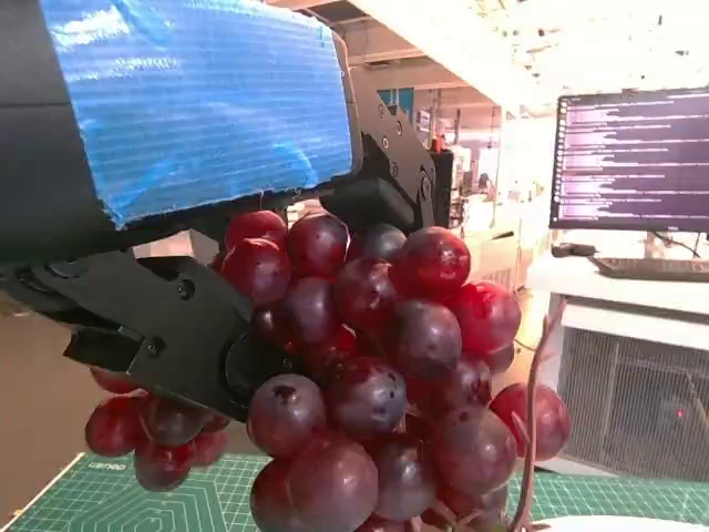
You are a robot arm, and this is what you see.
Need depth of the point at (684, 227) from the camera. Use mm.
Roughly 1103 millimeters from the viewpoint.
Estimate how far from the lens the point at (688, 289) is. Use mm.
About 1010 millimeters.
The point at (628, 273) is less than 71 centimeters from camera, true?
no
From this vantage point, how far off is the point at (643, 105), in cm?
The camera is 108.4 centimeters from the point at (643, 105).
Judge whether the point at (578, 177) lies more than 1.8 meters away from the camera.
no
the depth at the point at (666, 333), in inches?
It's about 39.4 inches away.
